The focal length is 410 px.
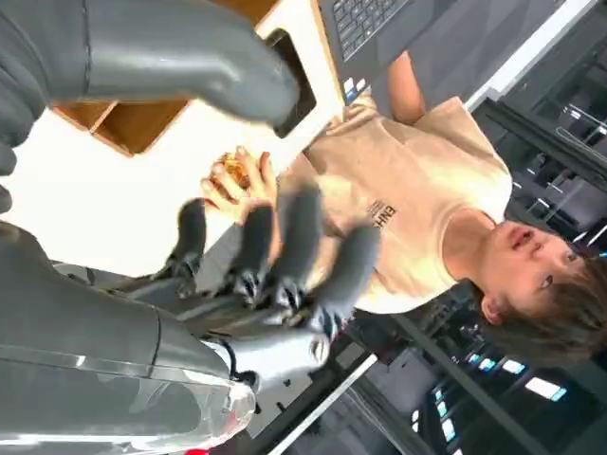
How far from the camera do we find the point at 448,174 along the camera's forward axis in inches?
32.23

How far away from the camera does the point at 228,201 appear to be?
1.922 feet

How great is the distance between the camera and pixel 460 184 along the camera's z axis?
0.81 metres

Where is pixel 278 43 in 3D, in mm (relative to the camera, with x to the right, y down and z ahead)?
(-30, -214, 475)

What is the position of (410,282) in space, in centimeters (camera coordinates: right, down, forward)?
(20.8, 10.9, 81.3)

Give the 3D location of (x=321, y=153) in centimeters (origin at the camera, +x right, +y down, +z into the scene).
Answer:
(3.7, -16.2, 89.6)

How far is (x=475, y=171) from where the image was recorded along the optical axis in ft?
2.67

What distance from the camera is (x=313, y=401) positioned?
3.298 ft

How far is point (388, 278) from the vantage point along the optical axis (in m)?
0.83

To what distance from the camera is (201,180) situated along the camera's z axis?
22.20 inches

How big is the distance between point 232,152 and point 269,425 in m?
0.74

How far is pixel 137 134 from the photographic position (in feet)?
0.89

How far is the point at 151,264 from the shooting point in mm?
613
